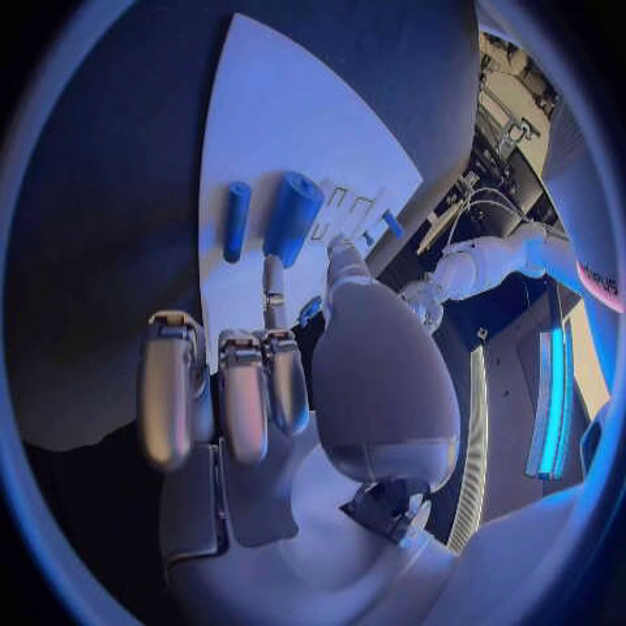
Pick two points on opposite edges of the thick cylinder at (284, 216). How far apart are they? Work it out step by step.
Real span: about 3.5 cm
Opposite edges: (270, 210), (310, 229)
Apparent span = sqrt((310 - 270)^2 + (229 - 210)^2) = 44 px
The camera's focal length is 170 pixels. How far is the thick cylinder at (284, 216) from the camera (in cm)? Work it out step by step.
Distance = focal length * real span / apparent span = 170 * 3.5 / 44 = 13.5 cm
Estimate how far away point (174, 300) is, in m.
0.130
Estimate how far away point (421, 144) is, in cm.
18.7
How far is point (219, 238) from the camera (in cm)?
12.2
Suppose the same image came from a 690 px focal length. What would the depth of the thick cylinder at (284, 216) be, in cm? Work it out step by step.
Distance = focal length * real span / apparent span = 690 * 3.5 / 44 = 54.9 cm
